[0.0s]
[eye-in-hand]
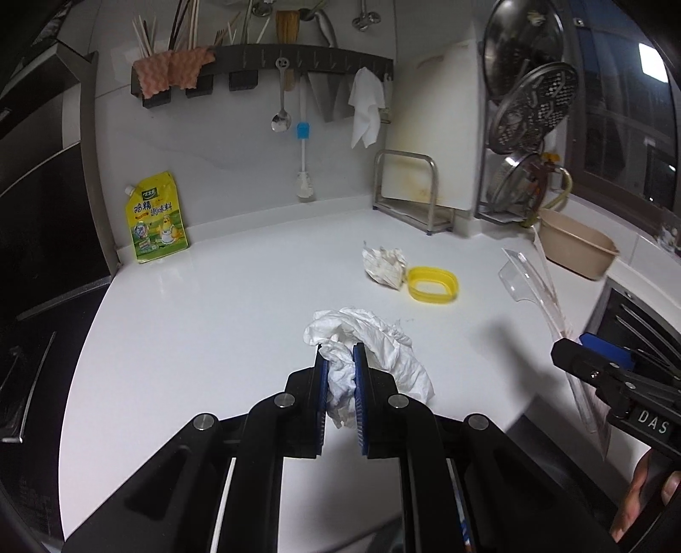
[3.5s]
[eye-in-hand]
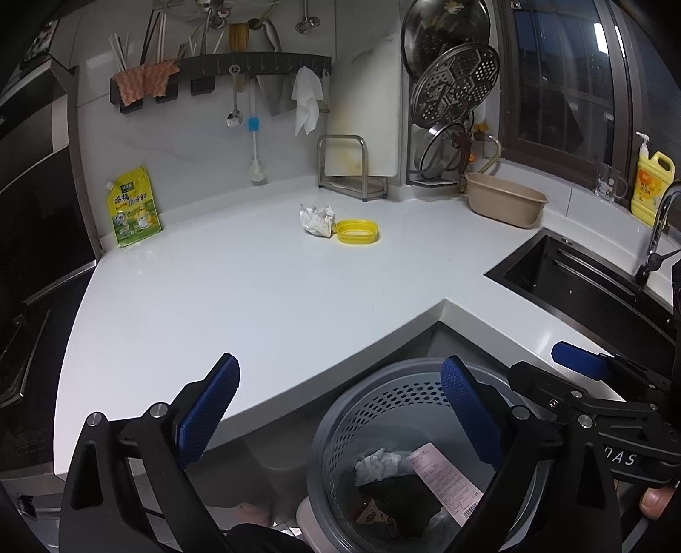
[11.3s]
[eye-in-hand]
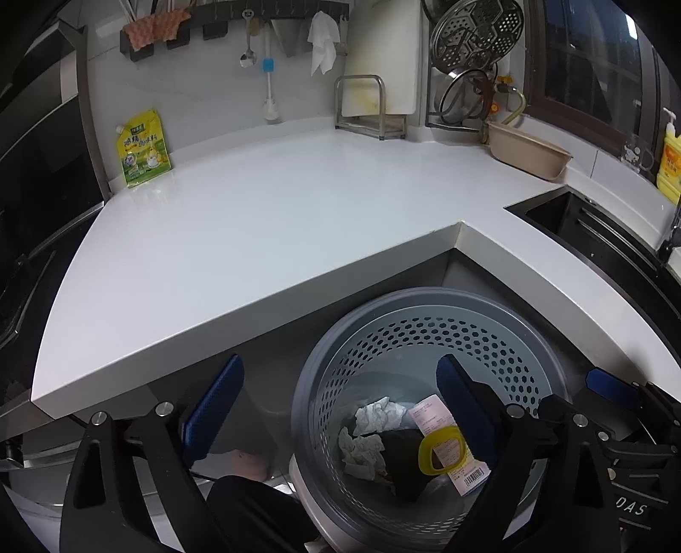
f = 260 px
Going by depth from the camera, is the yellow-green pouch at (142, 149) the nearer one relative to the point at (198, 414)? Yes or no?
no
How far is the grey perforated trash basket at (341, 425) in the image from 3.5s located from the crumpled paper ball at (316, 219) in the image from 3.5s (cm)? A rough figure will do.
about 31 cm
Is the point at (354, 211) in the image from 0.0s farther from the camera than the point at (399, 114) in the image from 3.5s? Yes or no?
yes
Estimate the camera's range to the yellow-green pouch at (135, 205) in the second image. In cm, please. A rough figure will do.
about 47 cm
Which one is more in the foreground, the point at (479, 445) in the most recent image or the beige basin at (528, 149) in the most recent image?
the point at (479, 445) in the most recent image
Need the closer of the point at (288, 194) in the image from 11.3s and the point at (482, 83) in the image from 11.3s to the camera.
the point at (288, 194) in the image from 11.3s
